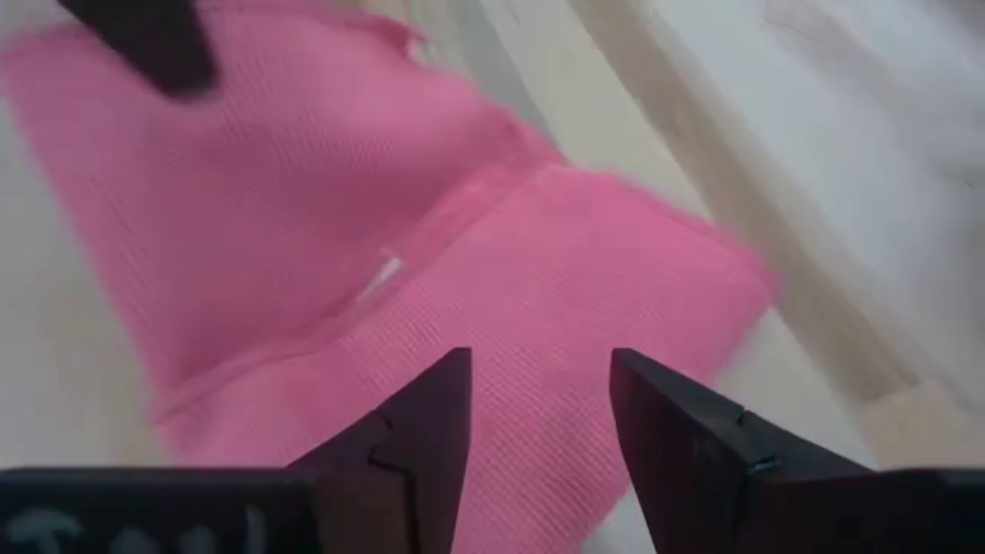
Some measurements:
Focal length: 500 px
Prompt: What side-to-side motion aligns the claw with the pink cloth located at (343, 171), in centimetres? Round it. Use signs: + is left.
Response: 5

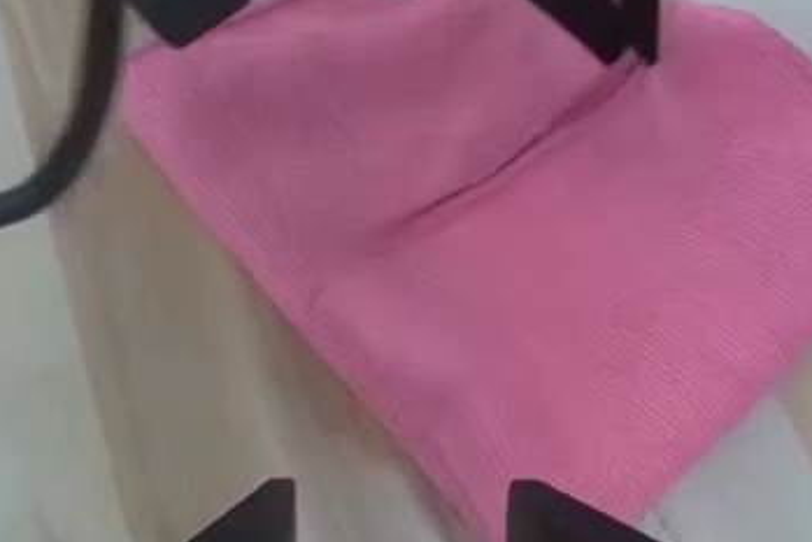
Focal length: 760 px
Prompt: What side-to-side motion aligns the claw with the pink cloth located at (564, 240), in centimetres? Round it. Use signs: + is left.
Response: -5

